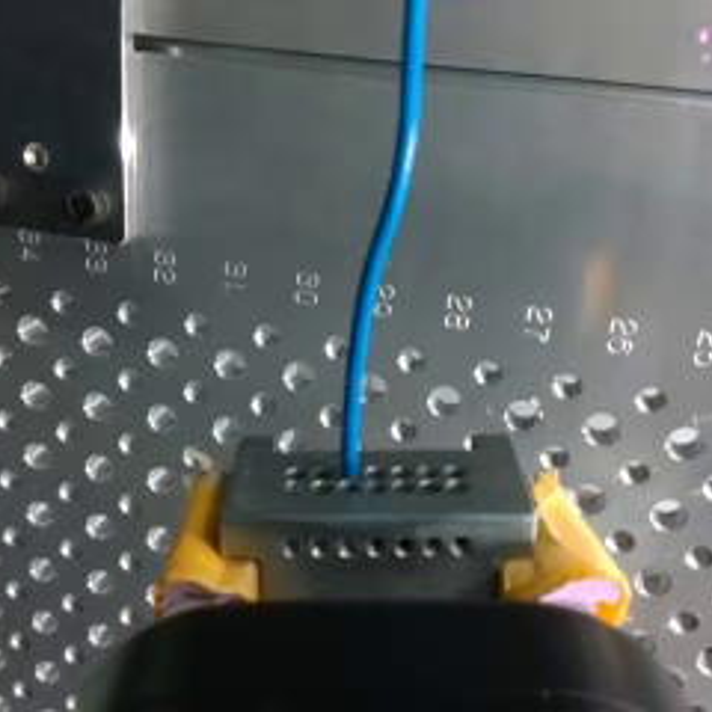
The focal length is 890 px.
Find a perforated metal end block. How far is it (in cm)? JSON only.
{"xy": [404, 532], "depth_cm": 11.1}
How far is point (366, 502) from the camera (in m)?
0.11
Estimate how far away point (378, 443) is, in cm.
24.2
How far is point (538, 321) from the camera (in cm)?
22.0
